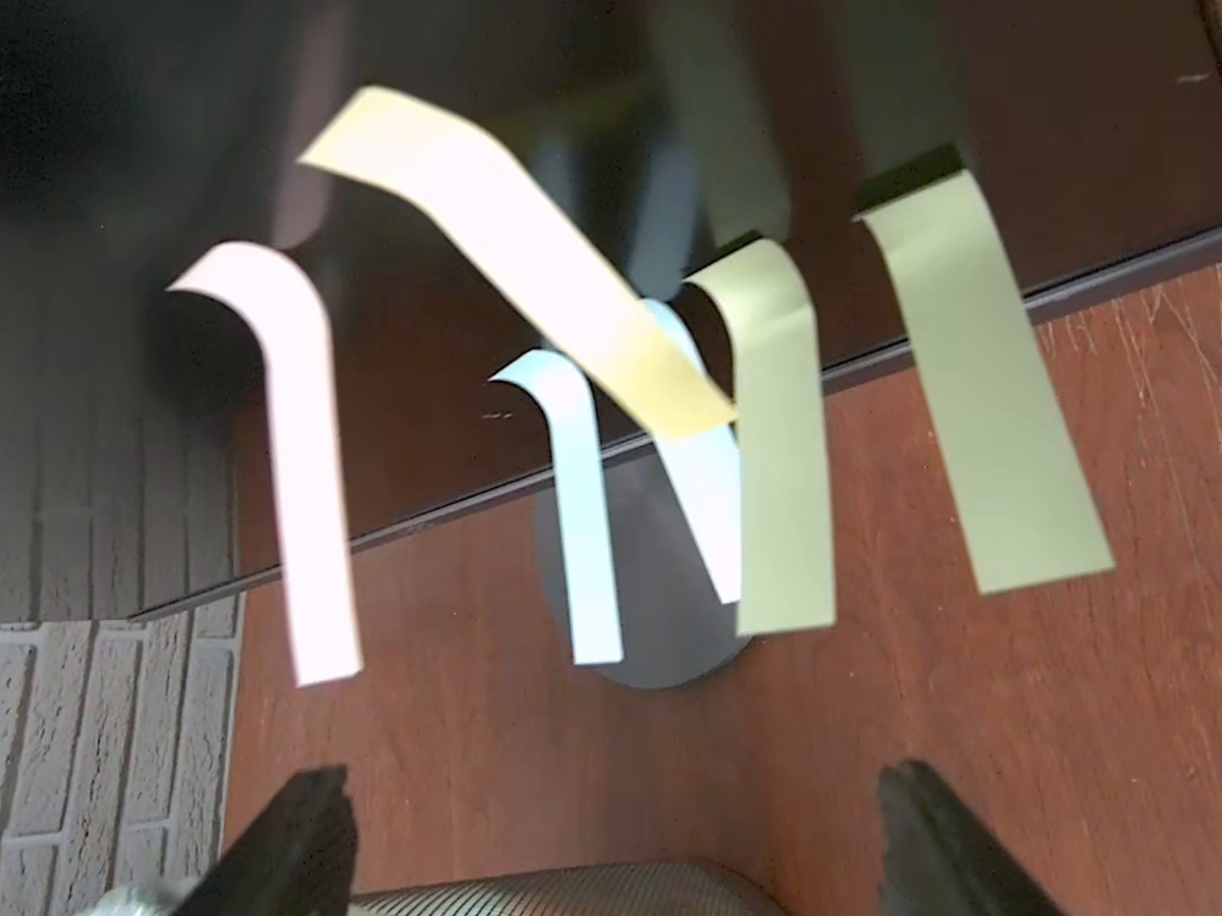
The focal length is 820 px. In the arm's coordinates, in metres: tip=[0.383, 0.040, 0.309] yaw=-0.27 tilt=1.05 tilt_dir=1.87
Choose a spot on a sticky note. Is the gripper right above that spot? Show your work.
Sticky note: pixel (398, 143)
Spot straight below the gripper: (1182, 729)
Offset right in the image ≈ -0.024 m
Offset up in the image ≈ 0.085 m
Image right, in the arm's axes = (cos(yaw), sin(yaw)) = (cos(-0.27), sin(-0.27)) = (0.964, -0.267)
Image up, in the arm's axes = (-sin(yaw), cos(yaw)) = (0.267, 0.964)
Move = offset right × image right + offset up × image up = -0.024 × (0.964, -0.267) + 0.085 × (0.267, 0.964) = (0.000, 0.088) m
Goal = tip + move = (0.383, 0.040) + (0.000, 0.088) = (0.383, 0.128) m
Length of the move = √(0.000² + 0.088²) = 0.088 m
Lined up (within 0.02 m)? 0.088 ≥ 0.02, so no
